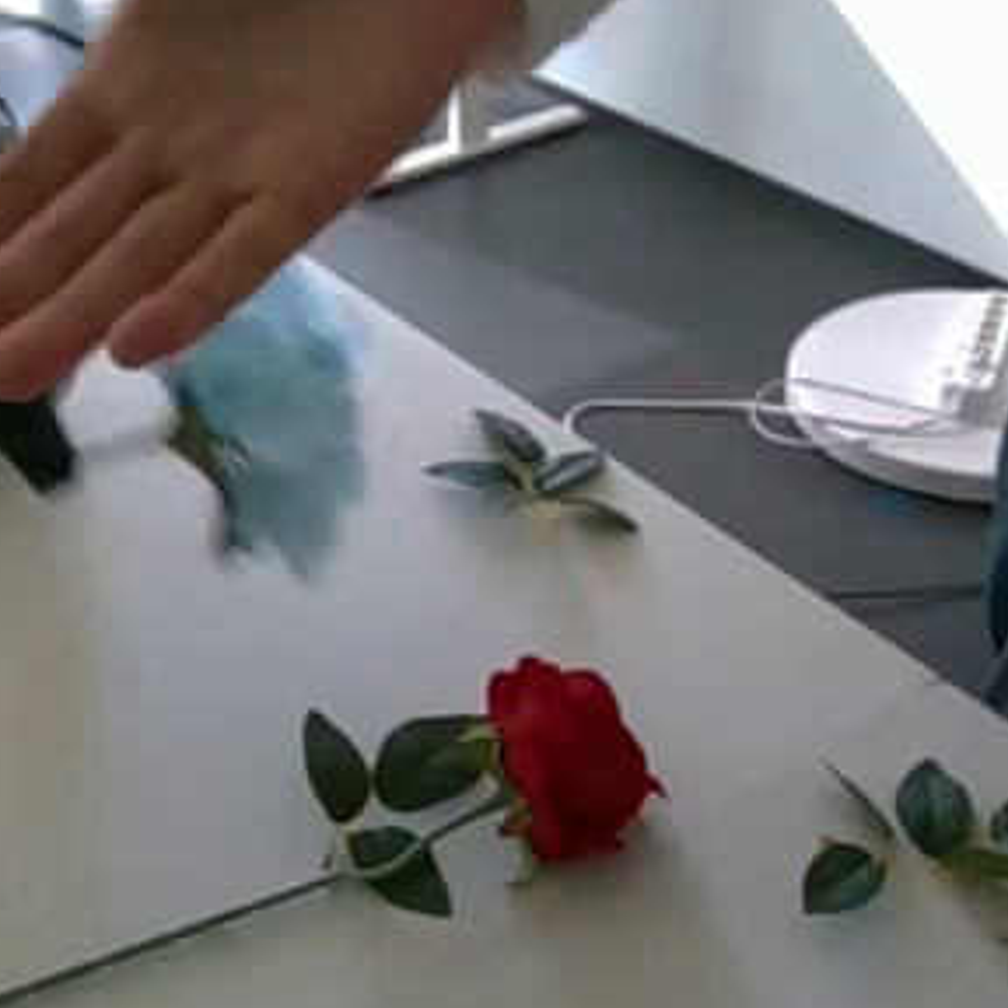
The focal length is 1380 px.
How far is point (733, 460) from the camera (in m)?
2.09
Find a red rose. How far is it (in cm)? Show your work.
Pixel: (579, 775)
Edge pixels: (540, 660), (607, 852)
Size in the image = sqrt((607 - 540)**2 + (852 - 660)**2) = 203 px
Physical size ~ 8.7 cm
Depth = focal length * physical size / size in the image = 1380 * 8.7 / 203 = 59.1 cm
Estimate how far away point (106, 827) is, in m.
0.64
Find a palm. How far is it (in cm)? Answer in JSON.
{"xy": [281, 19], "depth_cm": 35.7}
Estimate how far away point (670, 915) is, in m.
0.57
